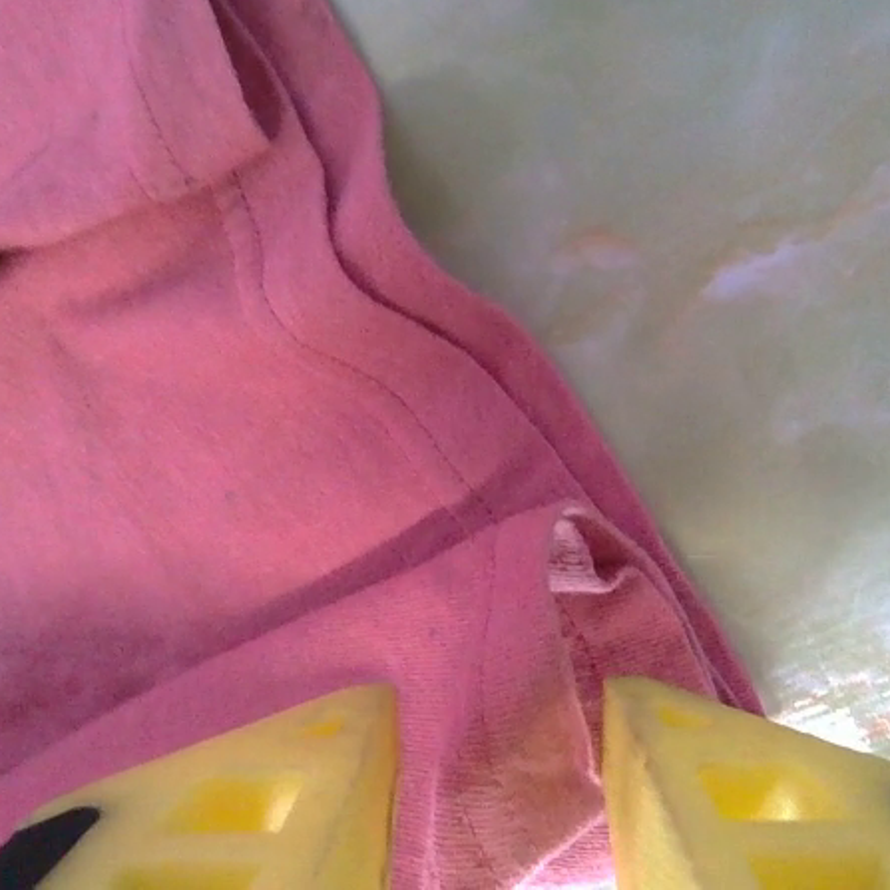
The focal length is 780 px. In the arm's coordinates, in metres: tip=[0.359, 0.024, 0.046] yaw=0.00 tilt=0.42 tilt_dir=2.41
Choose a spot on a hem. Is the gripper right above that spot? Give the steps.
Hem: pixel (580, 572)
Going straight down, the gripper lands at: (518, 685)
Offset right in the image ≈ 0.005 m
Offset up in the image ≈ 0.010 m
Image right, in the arm's axes = (cos(yaw), sin(yaw)) = (cos(0.00), sin(0.00)) = (1.000, 0.000)
Image up, in the arm's axes = (-sin(yaw), cos(yaw)) = (0.000, 1.000)
Move = offset right × image right + offset up × image up = 0.005 × (1.000, 0.000) + 0.010 × (0.000, 1.000) = (0.005, 0.010) m
Target = tip + move = (0.359, 0.024) + (0.005, 0.010) = (0.364, 0.034) m
Length of the move = √(0.005² + 0.010²) = 0.011 m
Lined up (within 0.02 m)? 0.011 < 0.02, so yes
